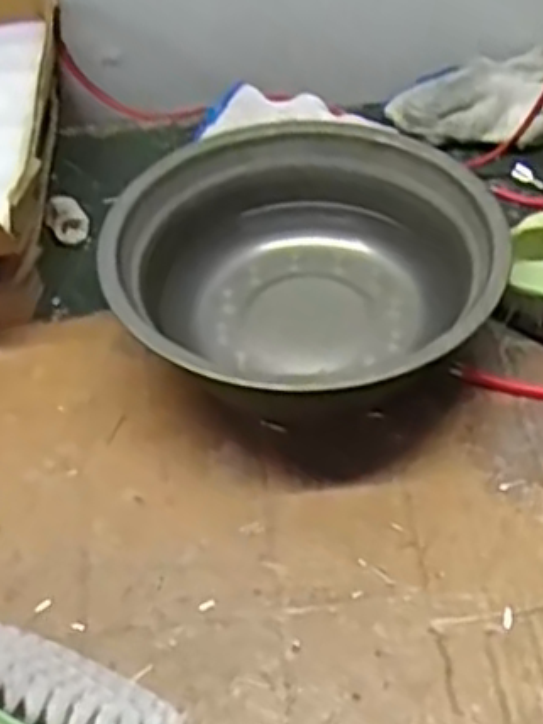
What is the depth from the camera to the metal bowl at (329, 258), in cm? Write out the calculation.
Opposite edges: (95, 258), (512, 258)
Actual size across the view ≈ 21.1 cm
Size in the image = 512 − 95 = 417 px
Focal length ≈ 1030 px
Depth = focal length × actual size / size in the image = 1030 × 21.1 / 417 = 52.1 cm
